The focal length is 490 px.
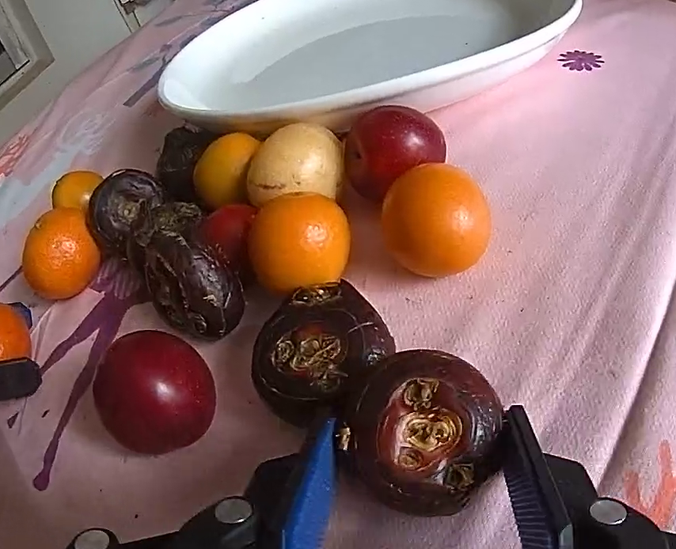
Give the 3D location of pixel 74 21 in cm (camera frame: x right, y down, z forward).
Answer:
(-82.0, -74.7, 116.4)

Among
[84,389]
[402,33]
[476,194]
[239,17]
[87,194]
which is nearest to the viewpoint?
[476,194]

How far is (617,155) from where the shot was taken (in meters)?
0.172

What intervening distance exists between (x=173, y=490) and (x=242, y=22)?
0.329 meters

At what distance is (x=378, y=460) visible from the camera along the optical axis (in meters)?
0.105

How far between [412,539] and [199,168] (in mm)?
167

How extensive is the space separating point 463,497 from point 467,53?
0.229 meters

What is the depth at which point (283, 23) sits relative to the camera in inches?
13.67

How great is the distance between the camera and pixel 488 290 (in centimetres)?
15.2

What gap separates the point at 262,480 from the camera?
9.1 cm

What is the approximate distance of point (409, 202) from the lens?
0.149 meters

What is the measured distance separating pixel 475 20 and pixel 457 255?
21.1 cm

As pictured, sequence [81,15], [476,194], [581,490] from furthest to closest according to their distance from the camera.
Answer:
[81,15] → [476,194] → [581,490]

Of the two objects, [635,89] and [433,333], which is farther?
[635,89]

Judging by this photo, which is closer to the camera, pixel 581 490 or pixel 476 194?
pixel 581 490

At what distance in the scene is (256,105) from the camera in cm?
27.0

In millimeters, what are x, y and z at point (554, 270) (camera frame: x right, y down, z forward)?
(70, -2, 148)

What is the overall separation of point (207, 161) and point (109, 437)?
118 mm

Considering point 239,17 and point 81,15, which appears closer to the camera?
point 239,17

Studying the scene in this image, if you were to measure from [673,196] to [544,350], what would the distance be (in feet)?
0.276

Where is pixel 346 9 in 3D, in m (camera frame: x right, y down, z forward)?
(-0.001, -0.206, 0.341)

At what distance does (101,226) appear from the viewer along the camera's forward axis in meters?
0.216

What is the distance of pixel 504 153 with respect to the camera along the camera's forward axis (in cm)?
19.4
